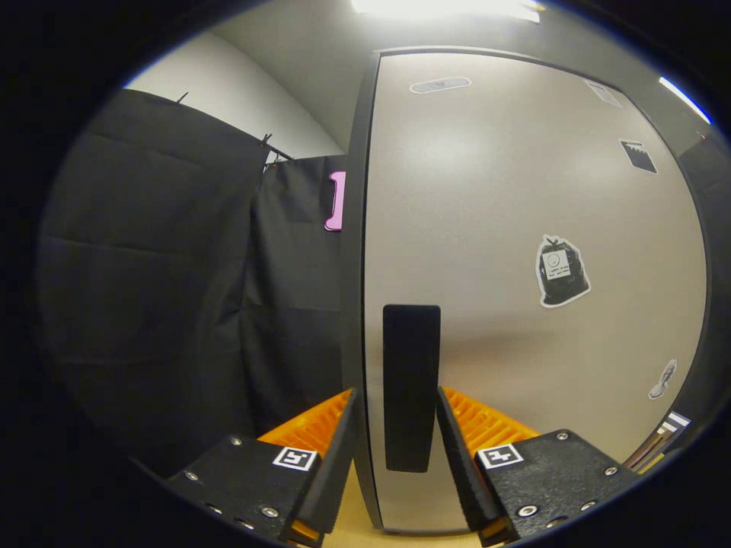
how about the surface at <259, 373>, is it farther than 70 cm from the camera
yep
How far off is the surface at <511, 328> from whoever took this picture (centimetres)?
~13.3 cm
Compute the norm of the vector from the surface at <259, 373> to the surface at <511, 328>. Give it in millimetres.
~1006 mm
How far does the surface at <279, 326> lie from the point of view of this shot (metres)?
~0.898 m
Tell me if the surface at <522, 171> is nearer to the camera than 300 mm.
yep
